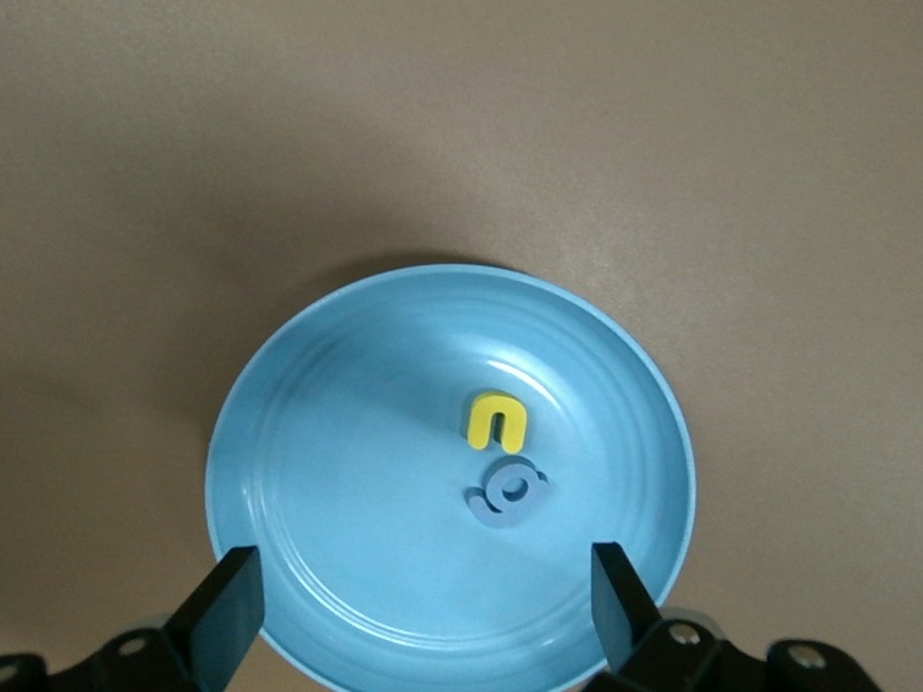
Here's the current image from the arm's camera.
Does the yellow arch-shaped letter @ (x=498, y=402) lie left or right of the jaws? Right
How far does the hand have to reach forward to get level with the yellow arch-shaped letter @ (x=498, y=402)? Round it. About 0.07 m
